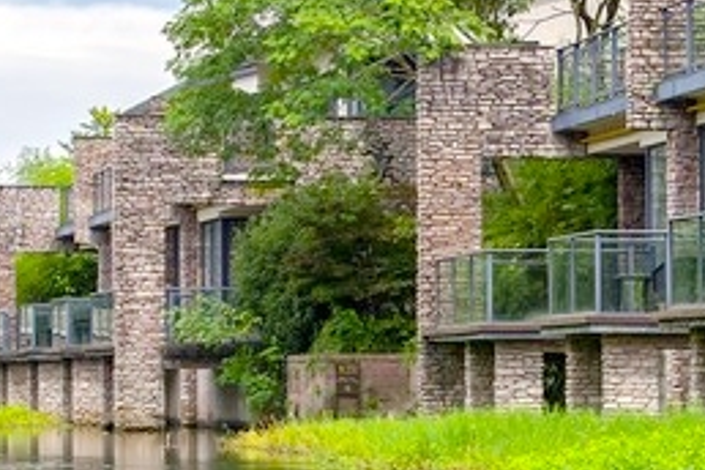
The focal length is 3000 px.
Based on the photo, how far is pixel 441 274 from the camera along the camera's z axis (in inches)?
2034

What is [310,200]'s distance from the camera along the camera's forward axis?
59.2m

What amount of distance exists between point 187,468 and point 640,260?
7239mm

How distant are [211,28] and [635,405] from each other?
16054 mm

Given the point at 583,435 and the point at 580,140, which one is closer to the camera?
the point at 583,435

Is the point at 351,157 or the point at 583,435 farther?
the point at 351,157

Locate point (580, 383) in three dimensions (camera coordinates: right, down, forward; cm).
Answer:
(349, 228, 4587)

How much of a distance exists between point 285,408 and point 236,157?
18.6 feet

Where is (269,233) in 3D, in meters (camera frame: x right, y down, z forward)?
(-1.66, -0.03, 60.00)

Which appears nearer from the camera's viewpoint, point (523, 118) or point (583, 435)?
point (583, 435)

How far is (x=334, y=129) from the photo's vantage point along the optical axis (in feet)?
199

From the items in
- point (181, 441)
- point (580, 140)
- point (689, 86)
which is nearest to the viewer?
point (689, 86)

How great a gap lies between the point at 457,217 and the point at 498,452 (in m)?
16.1

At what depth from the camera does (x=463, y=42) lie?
55.8m

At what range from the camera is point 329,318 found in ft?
194

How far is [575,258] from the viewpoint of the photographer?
44.5 m

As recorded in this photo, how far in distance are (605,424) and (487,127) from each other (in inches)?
632

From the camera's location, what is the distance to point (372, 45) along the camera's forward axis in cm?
5406

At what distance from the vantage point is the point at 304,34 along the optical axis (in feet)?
178

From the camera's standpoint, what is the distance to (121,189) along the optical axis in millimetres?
71093

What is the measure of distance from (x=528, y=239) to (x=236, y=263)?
38.0 ft

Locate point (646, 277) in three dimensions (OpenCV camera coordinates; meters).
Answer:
(4.21, 0.61, 43.03)

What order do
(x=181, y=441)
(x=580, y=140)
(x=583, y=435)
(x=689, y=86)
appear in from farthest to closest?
(x=181, y=441), (x=580, y=140), (x=689, y=86), (x=583, y=435)
